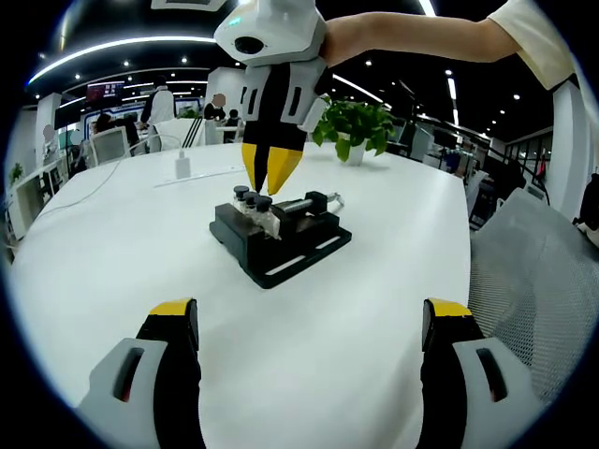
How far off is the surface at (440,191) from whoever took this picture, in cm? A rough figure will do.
Around 68 cm.
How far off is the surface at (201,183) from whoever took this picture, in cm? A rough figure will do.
Around 40 cm.
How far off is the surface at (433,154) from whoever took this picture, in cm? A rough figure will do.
Around 425 cm.
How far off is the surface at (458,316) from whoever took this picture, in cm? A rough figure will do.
Around 7 cm.
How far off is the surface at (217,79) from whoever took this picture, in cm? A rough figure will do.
Around 430 cm.
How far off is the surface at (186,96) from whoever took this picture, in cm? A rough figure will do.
Around 463 cm.
